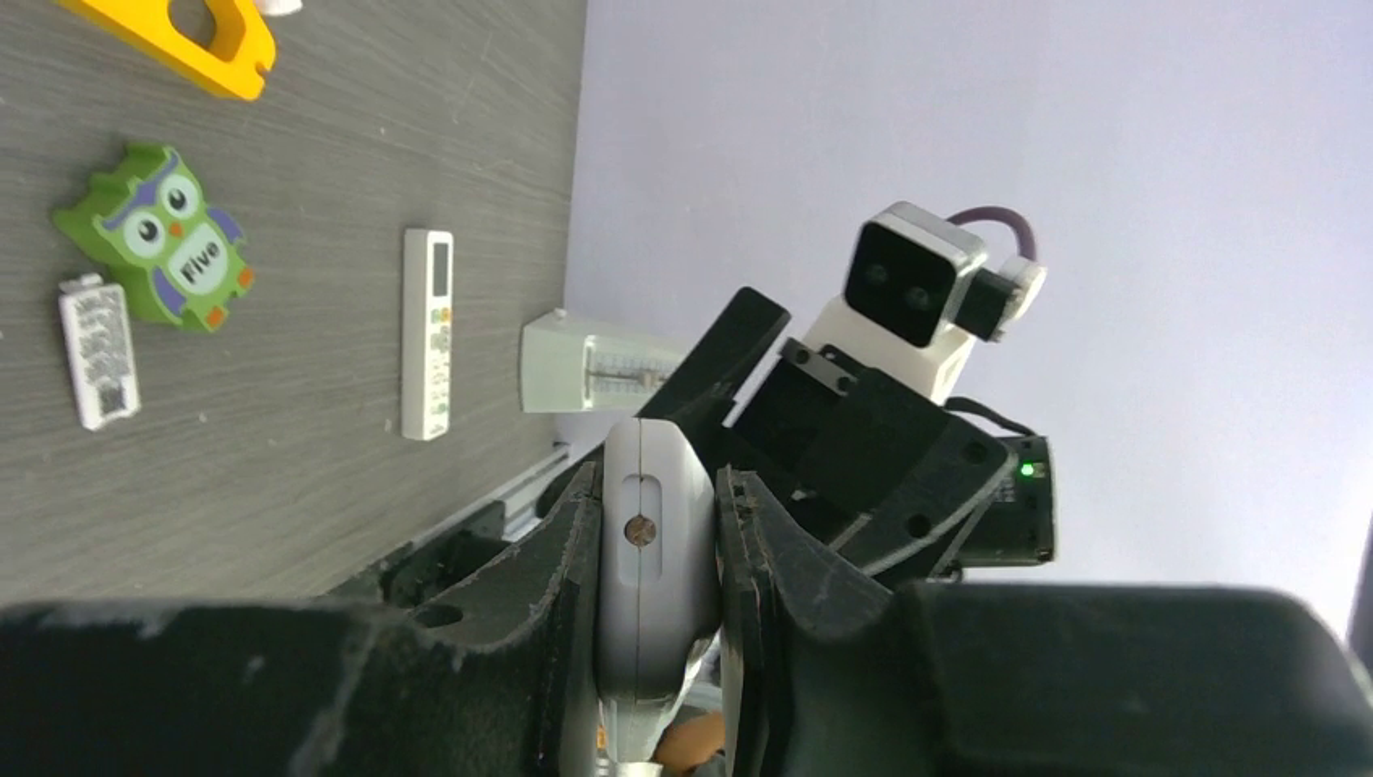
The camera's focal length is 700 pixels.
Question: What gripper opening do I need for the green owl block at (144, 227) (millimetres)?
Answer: around 46 mm

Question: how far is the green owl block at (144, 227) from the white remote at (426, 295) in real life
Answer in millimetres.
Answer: around 215 mm

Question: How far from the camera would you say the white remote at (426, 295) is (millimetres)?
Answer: around 482 mm

